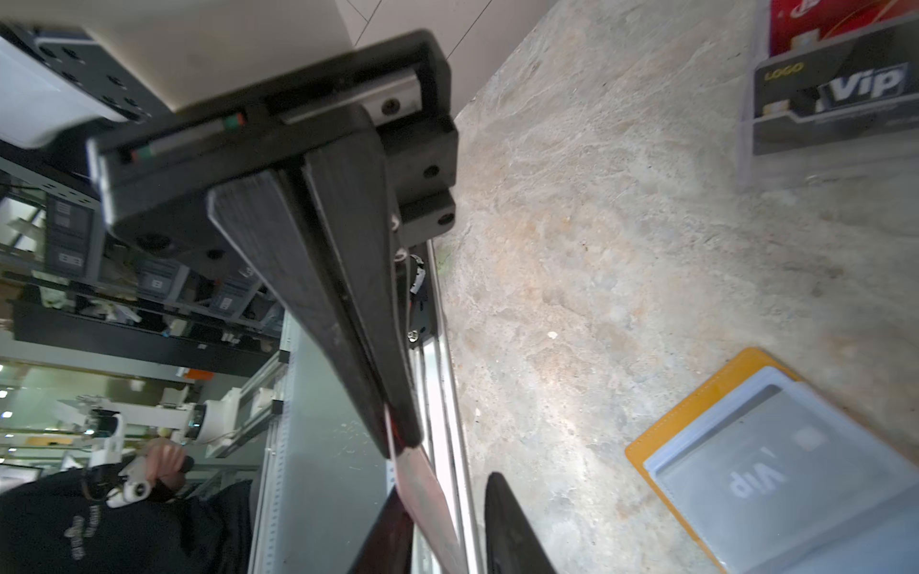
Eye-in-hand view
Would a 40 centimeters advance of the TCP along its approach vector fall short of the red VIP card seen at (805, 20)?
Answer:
no
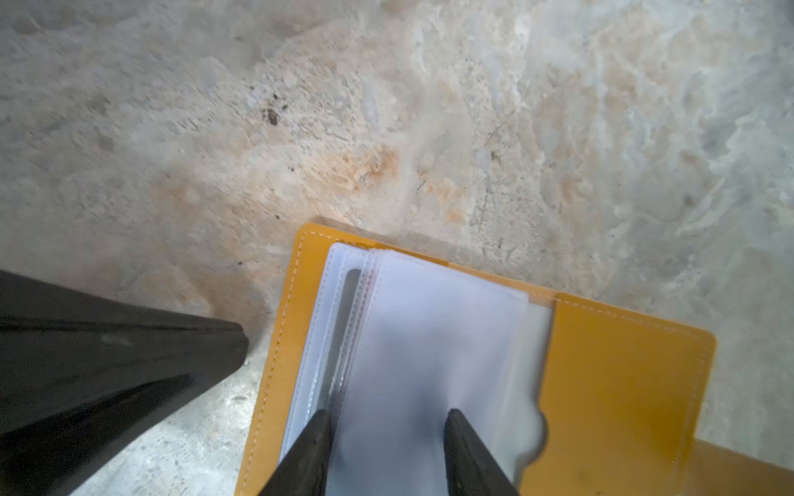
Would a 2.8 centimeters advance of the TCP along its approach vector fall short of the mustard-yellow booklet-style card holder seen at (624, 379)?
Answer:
no
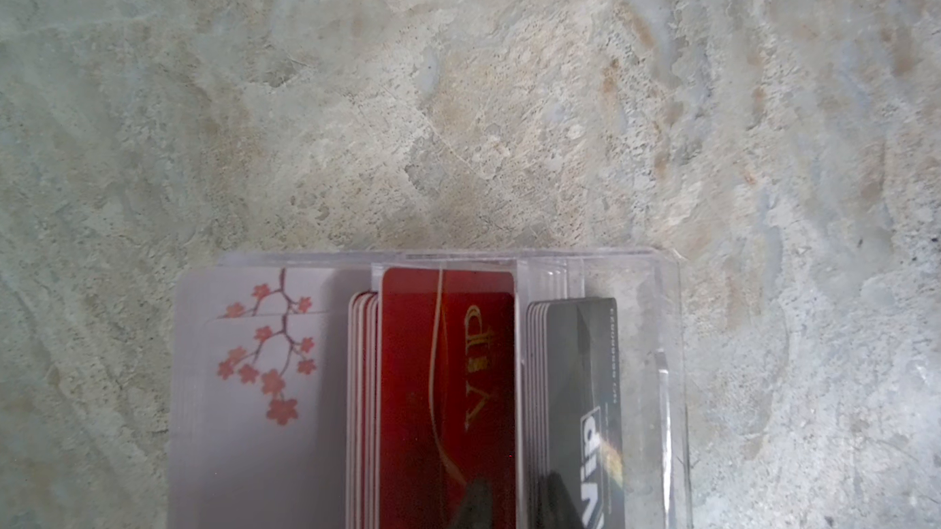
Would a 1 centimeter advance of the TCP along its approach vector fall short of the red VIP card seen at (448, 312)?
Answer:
yes
